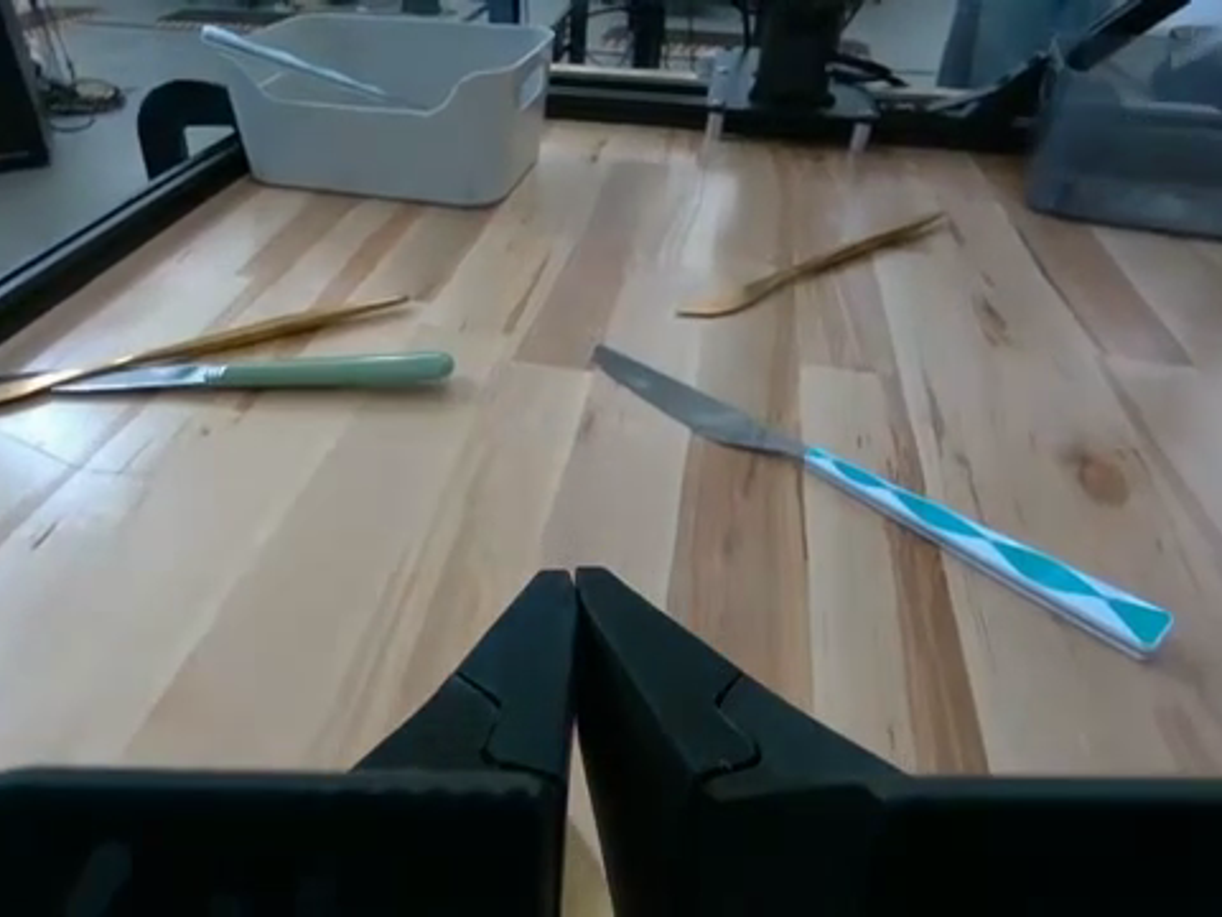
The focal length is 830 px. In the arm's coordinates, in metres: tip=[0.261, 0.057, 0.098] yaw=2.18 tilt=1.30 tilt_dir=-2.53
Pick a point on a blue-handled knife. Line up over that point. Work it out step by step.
Blue-handled knife: at (882, 497)
Going straight down, the gripper lands: below the image
Error right in the image ~ 0.122 m
Error up in the image ~ 0.154 m
Image right, in the arm's axes = (cos(yaw), sin(yaw)) = (cos(2.18), sin(2.18)) = (-0.572, 0.820)
Image up, in the arm's axes = (-sin(yaw), cos(yaw)) = (-0.820, -0.572)
Move = error right * image right + error up * image up = 0.122 * (-0.572, 0.820) + 0.154 * (-0.820, -0.572) = (-0.196, 0.012) m
Target = tip + move = (0.261, 0.057) + (-0.196, 0.012) = (0.065, 0.069) m
Length of the move = sqrt((-0.196)**2 + 0.012**2) = 0.196 m
Lined up before the move (within 0.02 m)? 0.196 >= 0.02, so no
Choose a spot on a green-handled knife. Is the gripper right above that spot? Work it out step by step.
Green-handled knife: at (235, 375)
Going straight down, the gripper lands: below the image
Error right in the image ~ -0.128 m
Error up in the image ~ 0.232 m
Image right, in the arm's axes = (cos(yaw), sin(yaw)) = (cos(2.18), sin(2.18)) = (-0.572, 0.820)
Image up, in the arm's axes = (-sin(yaw), cos(yaw)) = (-0.820, -0.572)
Move = error right * image right + error up * image up = -0.128 * (-0.572, 0.820) + 0.232 * (-0.820, -0.572) = (-0.117, -0.238) m
Target = tip + move = (0.261, 0.057) + (-0.117, -0.238) = (0.144, -0.181) m
Length of the move = sqrt((-0.117)**2 + (-0.238)**2) = 0.265 m
Lined up (within 0.02 m)? 0.265 >= 0.02, so no
